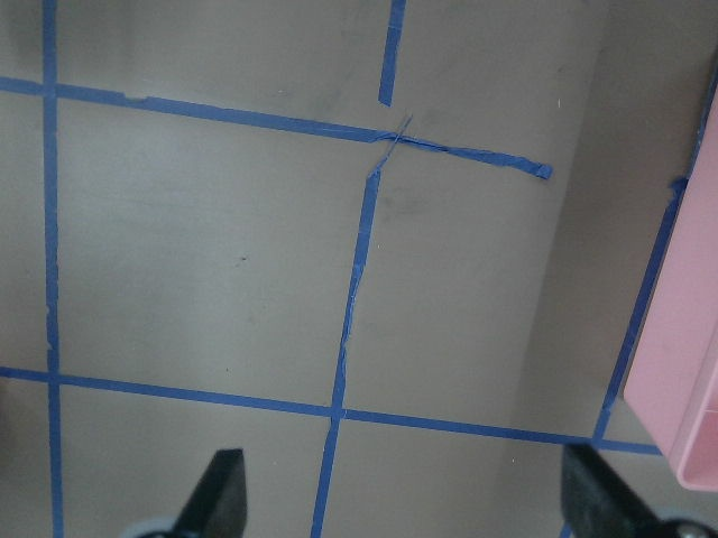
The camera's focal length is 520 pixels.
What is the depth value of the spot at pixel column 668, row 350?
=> Roughly 39.6 centimetres
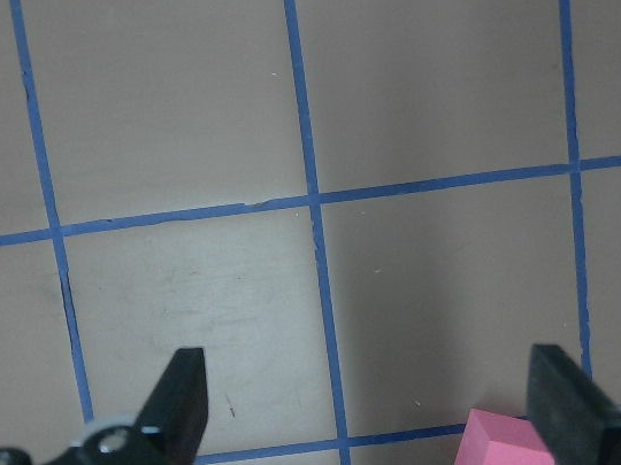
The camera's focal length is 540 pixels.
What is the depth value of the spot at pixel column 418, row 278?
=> Roughly 49.7 centimetres
